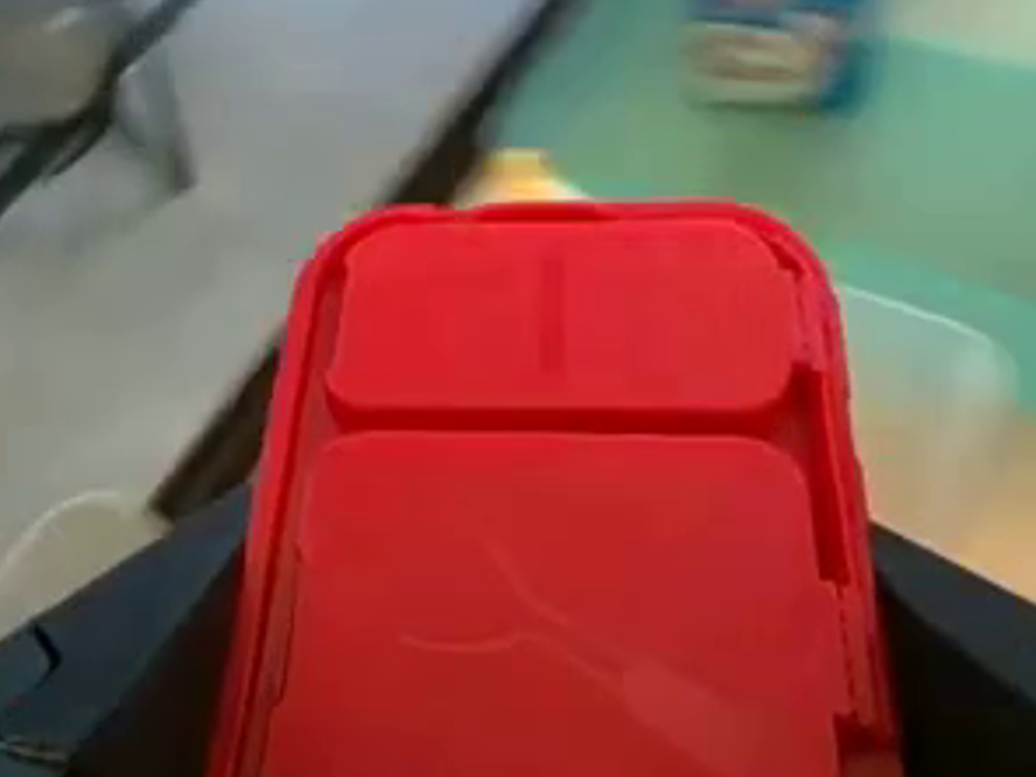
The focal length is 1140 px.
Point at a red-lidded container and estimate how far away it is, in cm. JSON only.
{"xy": [558, 743], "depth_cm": 7.6}
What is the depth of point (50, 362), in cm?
163.8
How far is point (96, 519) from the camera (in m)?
0.371
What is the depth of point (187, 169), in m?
1.796
